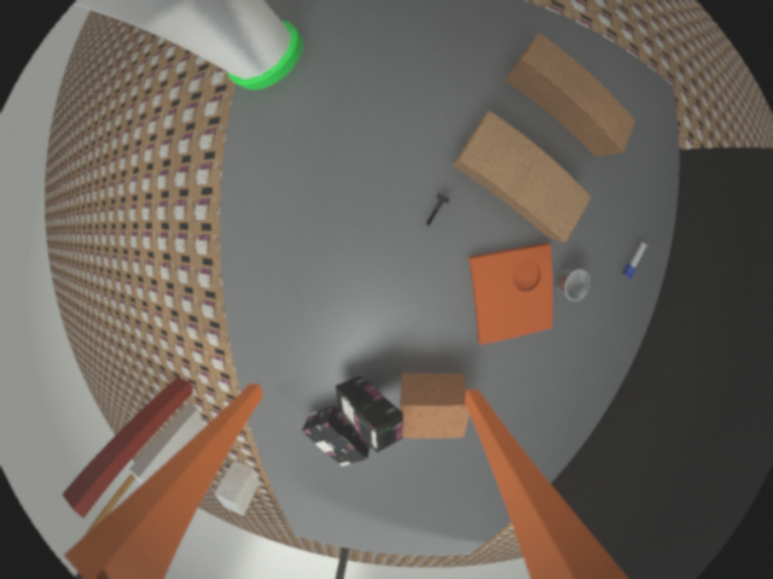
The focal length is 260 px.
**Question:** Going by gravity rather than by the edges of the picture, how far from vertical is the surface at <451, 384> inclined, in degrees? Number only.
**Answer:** 0

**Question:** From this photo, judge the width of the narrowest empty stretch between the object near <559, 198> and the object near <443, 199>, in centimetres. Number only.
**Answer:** 3.0

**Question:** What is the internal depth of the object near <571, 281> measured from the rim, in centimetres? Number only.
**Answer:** 1.8

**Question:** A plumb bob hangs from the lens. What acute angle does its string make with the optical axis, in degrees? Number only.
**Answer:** 19

